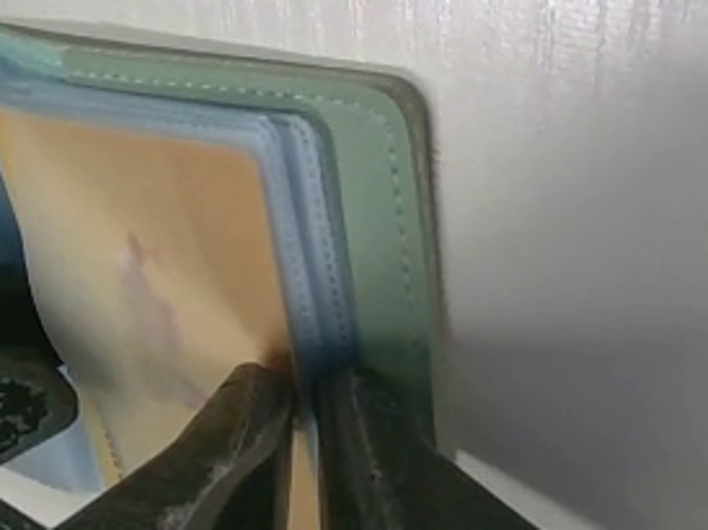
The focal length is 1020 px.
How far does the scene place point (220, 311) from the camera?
15.4 centimetres

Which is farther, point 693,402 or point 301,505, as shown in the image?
point 301,505

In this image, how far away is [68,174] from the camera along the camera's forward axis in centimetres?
15.9

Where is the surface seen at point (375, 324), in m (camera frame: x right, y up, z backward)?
(0.003, -0.008, -0.140)

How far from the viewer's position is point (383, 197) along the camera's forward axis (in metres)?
0.128

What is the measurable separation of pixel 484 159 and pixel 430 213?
0.039 feet

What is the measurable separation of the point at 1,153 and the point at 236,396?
7.1 cm

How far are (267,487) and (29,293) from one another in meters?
0.091

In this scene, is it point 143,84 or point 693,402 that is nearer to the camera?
point 693,402

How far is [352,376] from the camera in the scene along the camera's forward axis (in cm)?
13.4

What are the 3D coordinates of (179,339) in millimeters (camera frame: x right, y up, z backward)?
(-28, -12, -163)

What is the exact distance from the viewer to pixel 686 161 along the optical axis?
0.105 metres

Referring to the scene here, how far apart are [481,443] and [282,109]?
54mm

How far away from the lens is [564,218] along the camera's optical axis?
0.384 feet

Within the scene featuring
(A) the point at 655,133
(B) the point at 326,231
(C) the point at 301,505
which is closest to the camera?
(A) the point at 655,133

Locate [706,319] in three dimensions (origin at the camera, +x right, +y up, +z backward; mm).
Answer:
(39, -6, -112)

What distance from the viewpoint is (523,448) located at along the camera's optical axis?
5.47 inches

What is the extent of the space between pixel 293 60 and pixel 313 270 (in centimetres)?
2.9

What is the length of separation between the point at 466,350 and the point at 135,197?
0.055 meters

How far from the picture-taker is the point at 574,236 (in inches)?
4.61

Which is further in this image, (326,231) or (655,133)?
(326,231)

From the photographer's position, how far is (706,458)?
0.399 feet

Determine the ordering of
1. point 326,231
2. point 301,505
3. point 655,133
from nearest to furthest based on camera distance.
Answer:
point 655,133 → point 326,231 → point 301,505
